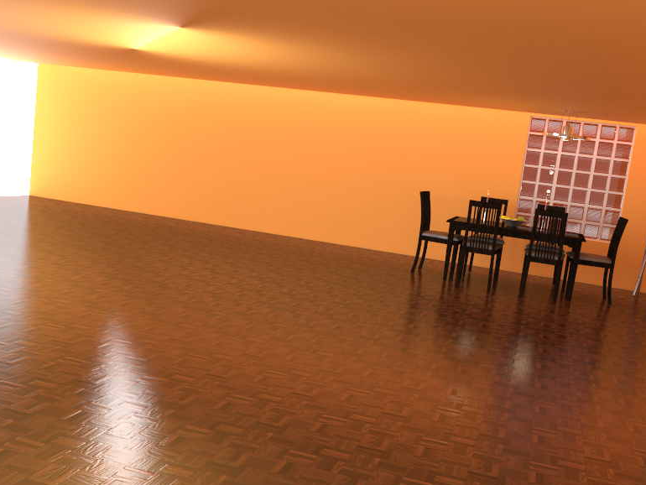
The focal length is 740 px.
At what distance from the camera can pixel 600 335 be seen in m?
5.41

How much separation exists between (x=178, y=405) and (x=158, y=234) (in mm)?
4986

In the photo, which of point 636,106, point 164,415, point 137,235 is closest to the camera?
point 164,415

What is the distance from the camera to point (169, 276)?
5.65 meters

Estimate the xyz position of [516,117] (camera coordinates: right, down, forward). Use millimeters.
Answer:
(2107, -1357, 8105)

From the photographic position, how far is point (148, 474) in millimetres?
2386

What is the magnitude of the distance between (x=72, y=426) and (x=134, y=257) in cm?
372

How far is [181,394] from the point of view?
3.14 m

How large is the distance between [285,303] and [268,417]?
7.26ft

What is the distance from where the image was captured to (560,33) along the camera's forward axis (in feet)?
10.7

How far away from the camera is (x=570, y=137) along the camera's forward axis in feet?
22.3

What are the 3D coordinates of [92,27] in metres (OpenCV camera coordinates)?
(-1.55, -1.45, 5.04)

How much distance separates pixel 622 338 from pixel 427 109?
3.84 meters

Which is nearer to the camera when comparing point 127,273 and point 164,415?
point 164,415

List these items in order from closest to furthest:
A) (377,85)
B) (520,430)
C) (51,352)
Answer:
(520,430) < (51,352) < (377,85)

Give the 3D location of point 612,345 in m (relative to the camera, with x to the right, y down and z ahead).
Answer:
(2.00, 0.71, 5.12)

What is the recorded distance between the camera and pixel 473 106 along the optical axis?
307 inches

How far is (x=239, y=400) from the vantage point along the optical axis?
3.16m

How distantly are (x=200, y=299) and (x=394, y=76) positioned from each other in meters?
2.32

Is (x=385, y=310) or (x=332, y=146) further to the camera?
(x=332, y=146)

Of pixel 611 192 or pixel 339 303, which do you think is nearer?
pixel 339 303

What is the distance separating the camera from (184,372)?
3445mm

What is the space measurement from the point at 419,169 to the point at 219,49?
362 centimetres
